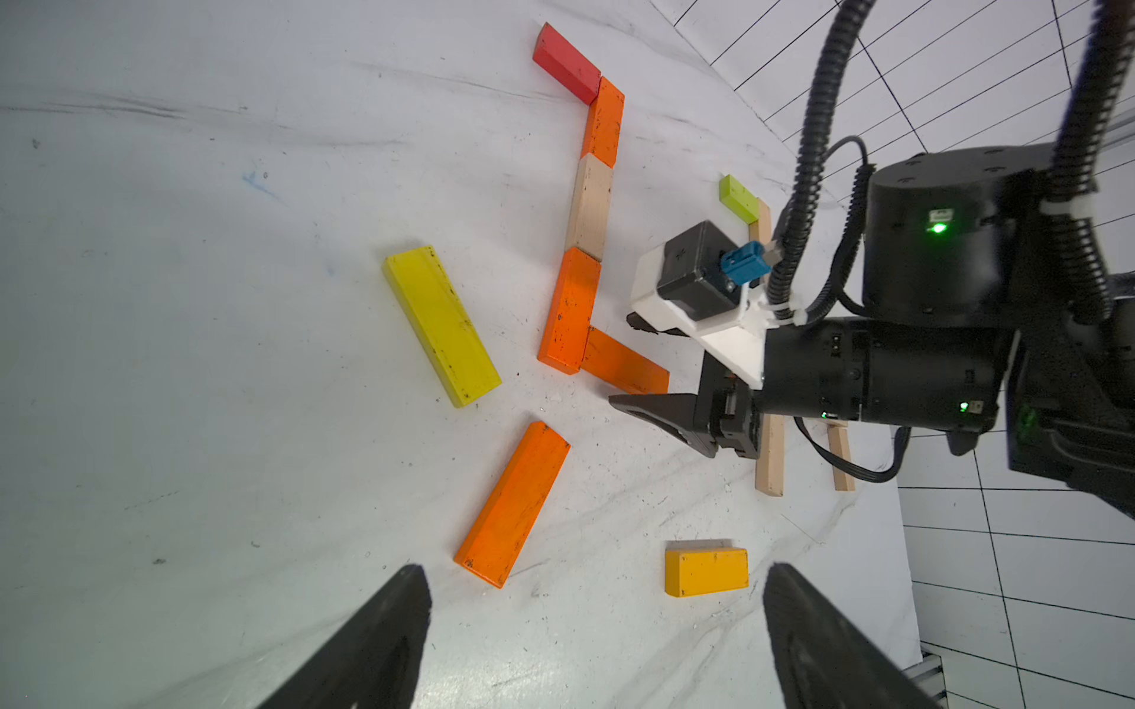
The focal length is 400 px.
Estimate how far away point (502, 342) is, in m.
0.266
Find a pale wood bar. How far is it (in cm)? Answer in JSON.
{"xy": [590, 205], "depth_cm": 32.4}
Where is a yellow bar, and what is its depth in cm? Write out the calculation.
Location: (441, 326)
Endpoints: (417, 336), (465, 311)
Span in pixels = √((465 − 417)² + (336 − 311)²) = 54 px
True span ≈ 3.0 cm
Distance from the camera = focal length × true span / span in pixels = 400 × 3.0 / 54 = 22.2 cm
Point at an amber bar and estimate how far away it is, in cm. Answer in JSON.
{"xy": [706, 572], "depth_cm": 32.3}
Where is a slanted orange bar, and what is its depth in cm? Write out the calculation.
Location: (512, 503)
Endpoints: (494, 490), (538, 515)
Span in pixels = √((538 − 494)² + (515 − 490)²) = 51 px
True span ≈ 3.1 cm
Distance from the camera = focal length × true span / span in pixels = 400 × 3.1 / 51 = 24.3 cm
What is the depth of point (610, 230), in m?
0.352
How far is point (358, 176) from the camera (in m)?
0.229
